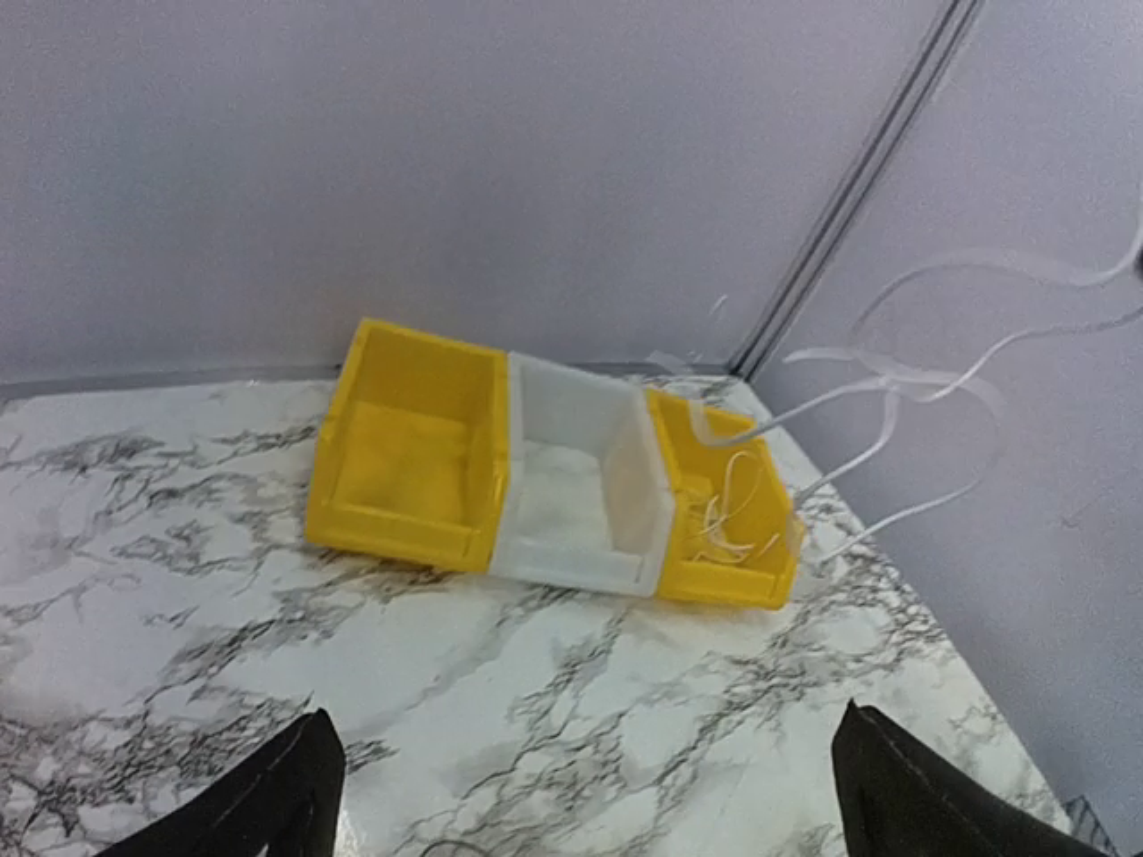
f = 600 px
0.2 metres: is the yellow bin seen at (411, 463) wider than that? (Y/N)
N

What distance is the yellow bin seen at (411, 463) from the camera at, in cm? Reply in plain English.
The distance between the lens and the yellow bin seen at (411, 463) is 45.5 centimetres.

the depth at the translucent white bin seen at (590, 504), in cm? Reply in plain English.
Relative to the camera, the translucent white bin seen at (590, 504) sits at a depth of 50.0 centimetres.

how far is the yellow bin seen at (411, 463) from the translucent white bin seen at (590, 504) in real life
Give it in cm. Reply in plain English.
distance from the translucent white bin seen at (590, 504) to the yellow bin seen at (411, 463) is roughly 15.0 centimetres

